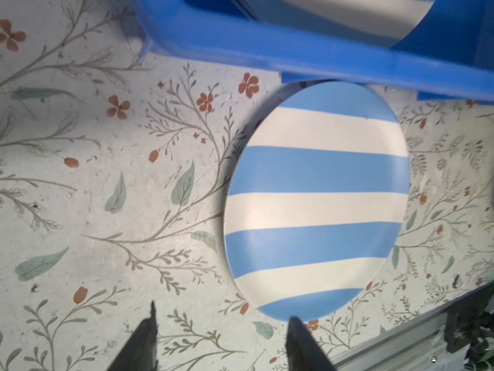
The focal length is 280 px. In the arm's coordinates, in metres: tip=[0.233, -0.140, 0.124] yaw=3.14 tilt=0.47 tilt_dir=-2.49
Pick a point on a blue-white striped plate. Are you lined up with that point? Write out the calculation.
Blue-white striped plate: pixel (315, 209)
Spot straight below the gripper: (156, 223)
Error right in the image ≈ 0.137 m
Error up in the image ≈ -0.004 m
Image right, in the arm's axes = (cos(yaw), sin(yaw)) = (cos(3.14), sin(3.14)) = (-1.000, 0.002)
Image up, in the arm's axes = (-sin(yaw), cos(yaw)) = (-0.002, -1.000)
Move = error right * image right + error up * image up = 0.137 * (-1.000, 0.002) + (-0.004) * (-0.002, -1.000) = (-0.137, 0.004) m
Goal = tip + move = (0.233, -0.140) + (-0.137, 0.004) = (0.096, -0.136) m
Distance to move = sqrt((-0.137)^2 + 0.004^2) = 0.137 m
Lined up (within 0.02 m)? 0.137 >= 0.02, so no
